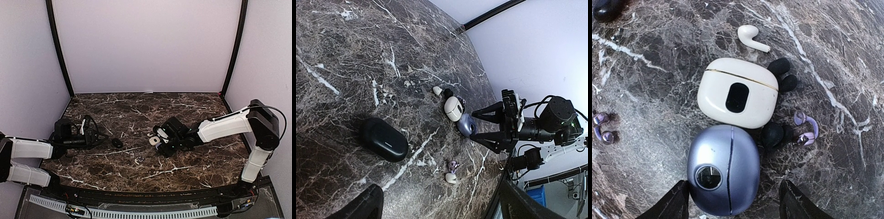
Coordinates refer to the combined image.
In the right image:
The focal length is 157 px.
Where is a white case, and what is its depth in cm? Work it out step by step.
Location: (738, 99)
Opposite edges: (700, 83), (776, 102)
Size in pixels = sqrt((776 - 700)^2 + (102 - 83)^2) = 78 px
Actual size ≈ 5.1 cm
Depth = focal length * actual size / size in pixels = 157 * 5.1 / 78 = 10.3 cm
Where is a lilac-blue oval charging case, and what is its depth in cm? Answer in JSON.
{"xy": [725, 169], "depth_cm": 8.3}
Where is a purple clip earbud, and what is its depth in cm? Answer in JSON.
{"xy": [808, 137], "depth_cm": 10.3}
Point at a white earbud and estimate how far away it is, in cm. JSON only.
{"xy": [753, 36], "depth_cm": 11.7}
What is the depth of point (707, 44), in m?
0.122
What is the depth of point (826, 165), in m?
0.117
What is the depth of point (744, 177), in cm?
8.4
